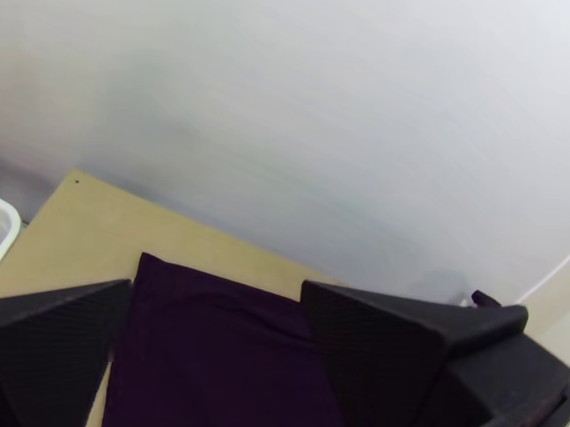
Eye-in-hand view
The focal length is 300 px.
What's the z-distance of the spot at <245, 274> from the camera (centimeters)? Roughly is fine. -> 53
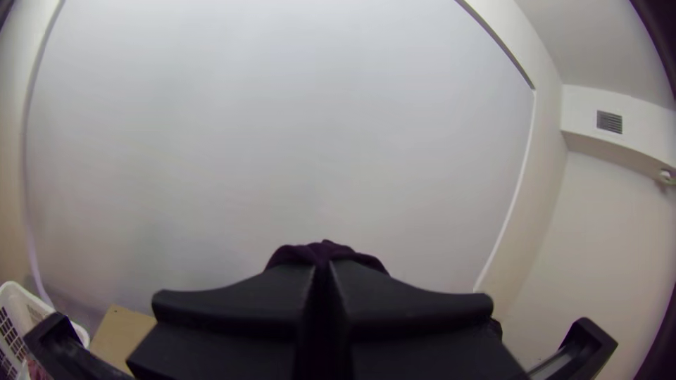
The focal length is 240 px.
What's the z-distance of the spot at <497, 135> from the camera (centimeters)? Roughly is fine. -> 78
